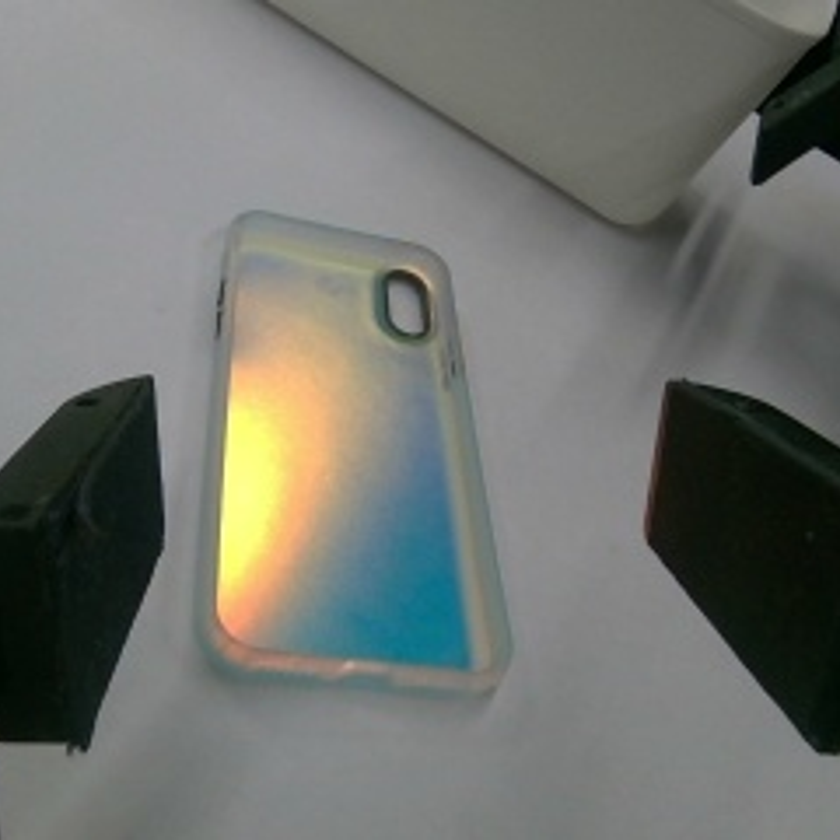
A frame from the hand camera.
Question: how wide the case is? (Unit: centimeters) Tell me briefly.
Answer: Measured across, the case comes to 7.8 cm.

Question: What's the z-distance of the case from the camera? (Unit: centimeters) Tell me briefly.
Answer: From the viewpoint of this photo, the case is 20.5 cm away.

